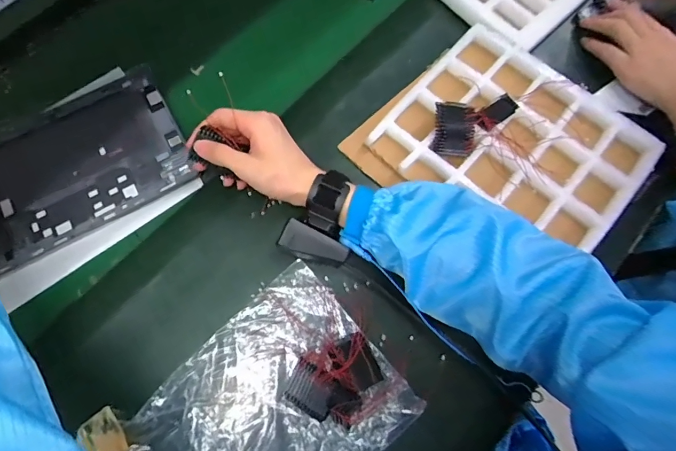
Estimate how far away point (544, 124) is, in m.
0.436
